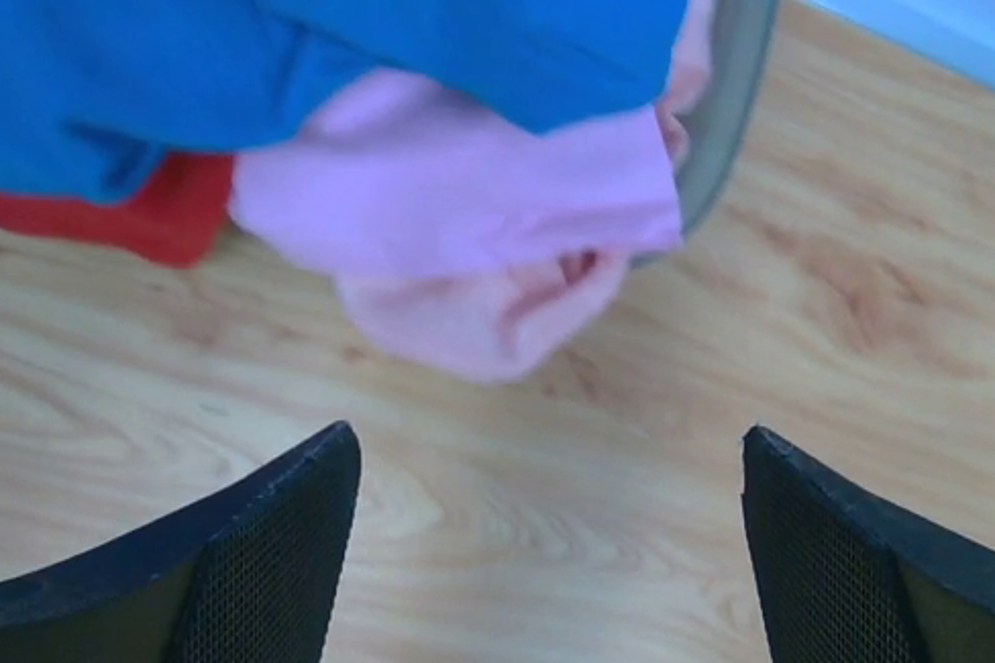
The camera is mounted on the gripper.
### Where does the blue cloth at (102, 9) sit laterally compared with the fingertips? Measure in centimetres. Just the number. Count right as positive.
-11.5

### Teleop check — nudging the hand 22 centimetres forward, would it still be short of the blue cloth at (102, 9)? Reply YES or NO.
NO.

